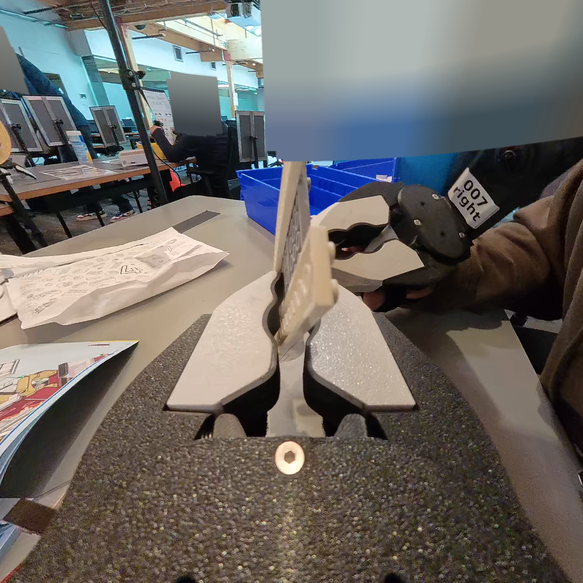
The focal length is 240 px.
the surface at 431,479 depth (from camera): 4.7 cm
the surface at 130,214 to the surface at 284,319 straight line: 383.6 cm
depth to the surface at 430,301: 30.6 cm
